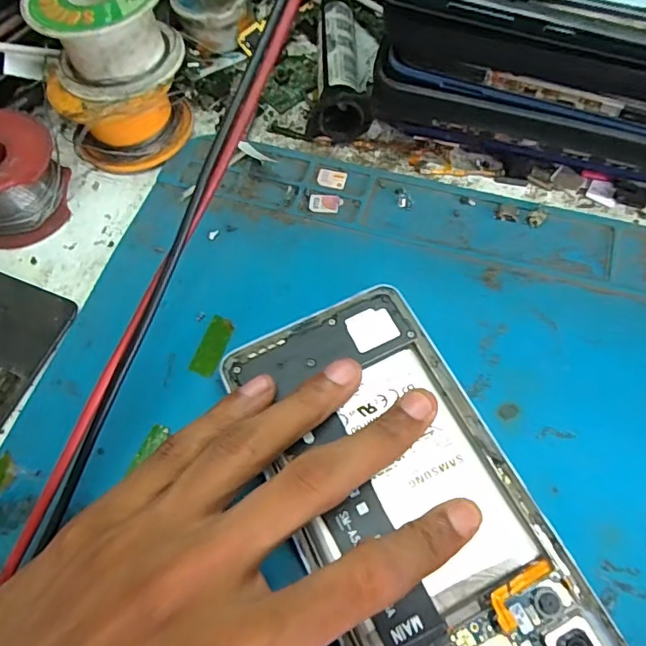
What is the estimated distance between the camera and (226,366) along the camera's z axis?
0.595 feet

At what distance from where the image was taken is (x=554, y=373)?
183 mm

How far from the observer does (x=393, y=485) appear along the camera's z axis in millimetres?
160

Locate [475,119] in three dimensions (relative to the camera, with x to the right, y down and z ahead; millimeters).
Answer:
(65, -86, 219)

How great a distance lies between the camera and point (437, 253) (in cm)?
20.8

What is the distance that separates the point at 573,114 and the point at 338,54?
0.104 metres

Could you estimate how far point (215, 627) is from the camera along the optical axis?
0.119 m

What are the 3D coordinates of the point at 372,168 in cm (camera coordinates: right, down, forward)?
(2.2, -6.9, 23.0)

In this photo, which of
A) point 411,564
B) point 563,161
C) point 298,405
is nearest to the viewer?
point 411,564

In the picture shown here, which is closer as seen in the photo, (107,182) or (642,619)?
(642,619)

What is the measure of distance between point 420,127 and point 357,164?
0.033m

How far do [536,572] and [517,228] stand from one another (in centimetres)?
13.0

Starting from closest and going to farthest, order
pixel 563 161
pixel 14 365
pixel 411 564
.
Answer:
pixel 411 564, pixel 14 365, pixel 563 161

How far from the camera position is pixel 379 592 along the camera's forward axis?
0.402 feet

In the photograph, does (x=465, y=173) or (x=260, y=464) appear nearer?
(x=260, y=464)

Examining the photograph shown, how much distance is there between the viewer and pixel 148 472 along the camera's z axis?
0.155 metres

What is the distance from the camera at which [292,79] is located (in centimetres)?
25.3

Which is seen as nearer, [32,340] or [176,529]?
[176,529]

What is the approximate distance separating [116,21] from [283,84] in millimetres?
82

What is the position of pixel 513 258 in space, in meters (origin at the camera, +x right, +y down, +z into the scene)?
(0.077, -0.026, 0.205)

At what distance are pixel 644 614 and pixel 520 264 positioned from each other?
0.408ft

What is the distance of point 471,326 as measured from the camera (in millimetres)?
190

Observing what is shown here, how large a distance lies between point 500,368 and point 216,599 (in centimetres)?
12.1
